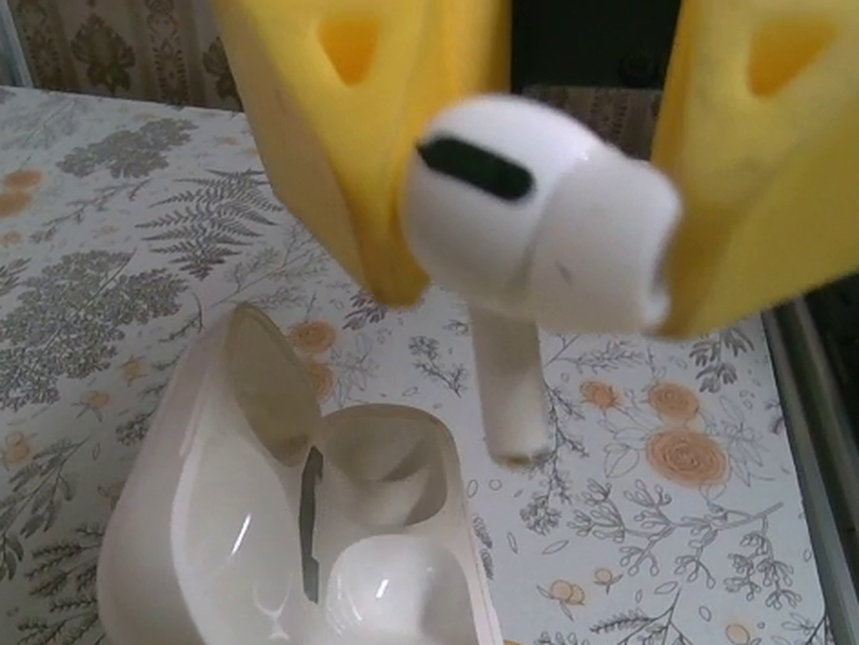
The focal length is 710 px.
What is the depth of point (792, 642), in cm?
27.7
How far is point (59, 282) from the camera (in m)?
0.45
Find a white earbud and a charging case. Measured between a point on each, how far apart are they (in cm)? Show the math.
White earbud: pixel (529, 217), depth ≈ 4.9 cm
Charging case: pixel (380, 644), depth ≈ 7.5 cm
Gap across the image ≈ 3.9 cm
Depth gap = 7.5 - 4.9 = 2.6 cm
Straight-line distance = sqrt(gap across the image^2 + depth gap^2) = sqrt(3.9^2 + 2.6^2) = 4.7 cm
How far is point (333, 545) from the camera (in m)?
0.08
